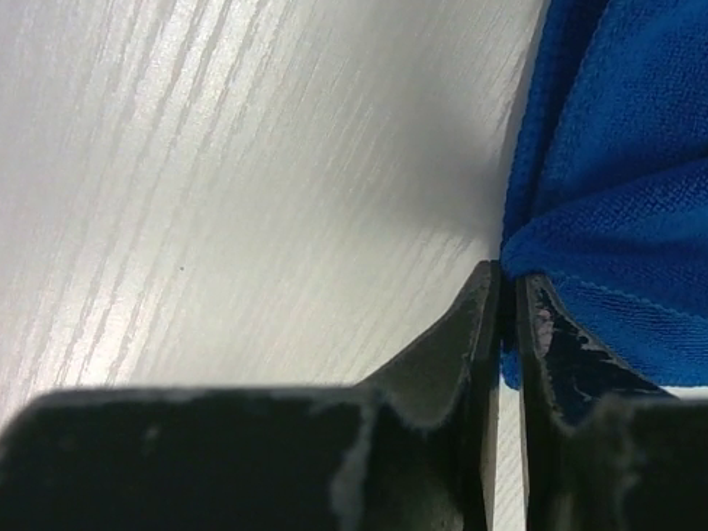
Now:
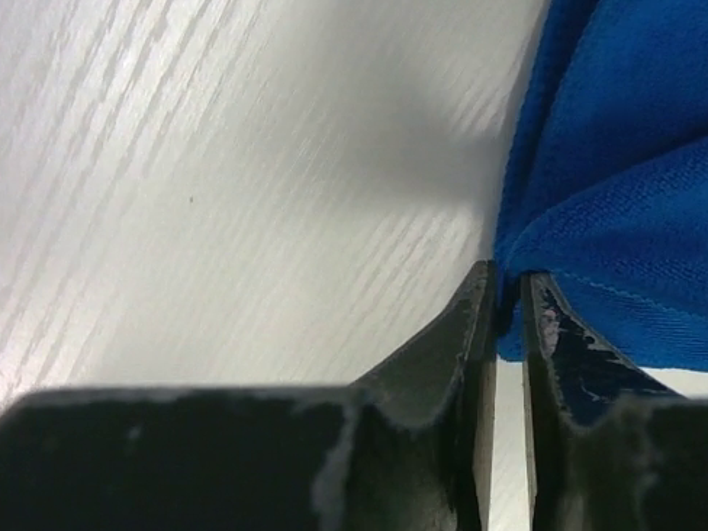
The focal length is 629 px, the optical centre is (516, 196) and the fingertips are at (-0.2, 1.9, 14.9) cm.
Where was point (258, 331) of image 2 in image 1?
[290, 341]
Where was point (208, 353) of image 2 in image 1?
[241, 360]
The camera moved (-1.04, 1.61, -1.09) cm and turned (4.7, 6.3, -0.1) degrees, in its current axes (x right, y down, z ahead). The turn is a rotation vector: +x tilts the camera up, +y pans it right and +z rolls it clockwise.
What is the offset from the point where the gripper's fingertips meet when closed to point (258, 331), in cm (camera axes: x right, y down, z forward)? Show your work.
In image 1: (290, 341)
Lens distortion: small
Without the rotation = (290, 341) rotated by (-4.7, -6.3, 0.1) degrees = (202, 405)
Disparity in y = 405 - 331 = 74 px
Pixels from centre = 405 - 196 = 209 px
Depth = (focal length * move down - pixels from centre * move ahead) / disparity = (629 * 1.61 - 209 * (-1.09)) / 74 = (1012.69 - (-227.81)) / 74 = 1240.5 / 74 = 16.8 cm
Right of the camera = (x - centre x) * depth / focal length = (258 - 516) * 16.8 / 629 = -6.9 cm
Down from the camera = (y - centre y) * depth / focal length = (331 - 196) * 16.8 / 629 = 3.6 cm
Offset = (right, down, depth) - fingertips = (-6.9, 3.6, 16.8) - (-0.2, 1.9, 14.9) = (-6.7, 1.7, 1.9) cm
Would the fingertips close on that exact spot? no
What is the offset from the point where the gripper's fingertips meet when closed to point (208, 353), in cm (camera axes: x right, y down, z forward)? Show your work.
In image 1: (241, 360)
Lens distortion: small
Without the rotation = (241, 360) rotated by (-4.7, -6.3, 0.1) degrees = (145, 427)
Disparity in y = 427 - 353 = 74 px
Pixels from centre = 427 - 196 = 231 px
Depth = (focal length * move down - pixels from centre * move ahead) / disparity = (629 * 1.61 - 231 * (-1.09)) / 74 = (1012.69 - (-251.79)) / 74 = 1264.48 / 74 = 17.1 cm
Right of the camera = (x - centre x) * depth / focal length = (208 - 516) * 17.1 / 629 = -8.4 cm
Down from the camera = (y - centre y) * depth / focal length = (353 - 196) * 17.1 / 629 = 4.3 cm
Offset = (right, down, depth) - fingertips = (-8.4, 4.3, 17.1) - (-0.2, 1.9, 14.9) = (-8.2, 2.4, 2.2) cm
Would the fingertips close on that exact spot? no
